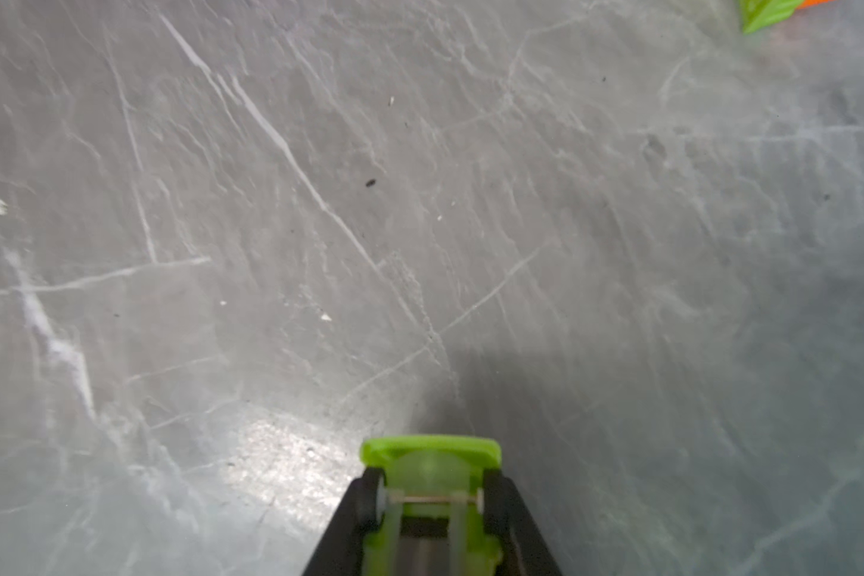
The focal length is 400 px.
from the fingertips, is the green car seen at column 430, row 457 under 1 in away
Yes.
